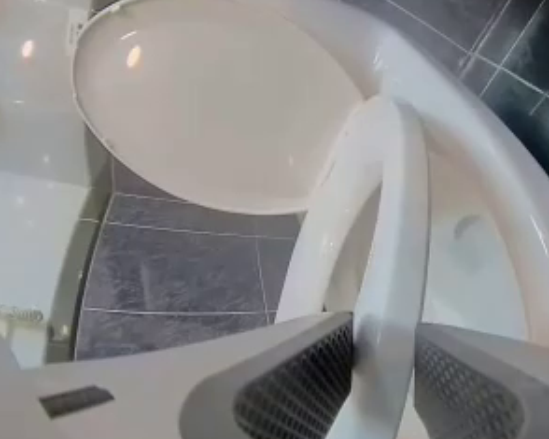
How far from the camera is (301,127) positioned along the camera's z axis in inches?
16.69

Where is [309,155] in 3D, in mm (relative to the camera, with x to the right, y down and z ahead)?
(53, -103, 457)

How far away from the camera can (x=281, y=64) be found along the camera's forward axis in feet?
1.175

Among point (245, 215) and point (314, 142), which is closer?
point (314, 142)

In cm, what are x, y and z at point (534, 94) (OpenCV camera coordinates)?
(54.9, -27.0, 39.3)

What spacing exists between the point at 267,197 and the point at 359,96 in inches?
9.77

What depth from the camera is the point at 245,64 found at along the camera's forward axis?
0.368 meters

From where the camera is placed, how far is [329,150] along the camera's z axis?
43.9cm

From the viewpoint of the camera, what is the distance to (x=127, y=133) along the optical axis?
1.558 ft

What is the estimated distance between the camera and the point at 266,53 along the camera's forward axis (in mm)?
350

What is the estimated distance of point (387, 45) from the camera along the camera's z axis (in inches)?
14.04

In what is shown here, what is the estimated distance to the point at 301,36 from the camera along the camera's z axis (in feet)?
1.056

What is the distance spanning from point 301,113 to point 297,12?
14.5 cm

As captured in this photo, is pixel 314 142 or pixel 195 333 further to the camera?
pixel 195 333

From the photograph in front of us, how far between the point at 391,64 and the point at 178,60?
1.009 ft

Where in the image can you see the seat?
(387, 253)

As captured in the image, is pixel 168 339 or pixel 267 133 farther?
pixel 168 339

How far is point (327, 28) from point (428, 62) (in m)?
0.162
